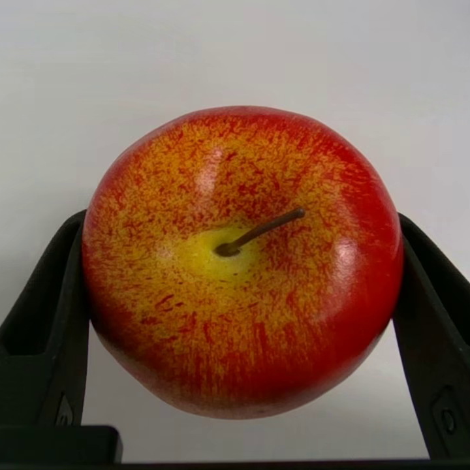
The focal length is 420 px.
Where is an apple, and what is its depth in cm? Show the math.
Position in the image: (243, 234)
Endpoints: (88, 287), (400, 235)
Apparent size = sqrt((400 - 88)^2 + (287 - 235)^2) = 316 px
True size: about 6.9 cm
Distance from the camera = focal length * true size / apparent size = 420 * 6.9 / 316 = 9.2 cm
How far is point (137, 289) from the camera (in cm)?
8.7
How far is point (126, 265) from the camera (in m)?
0.088
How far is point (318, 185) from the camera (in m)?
0.088
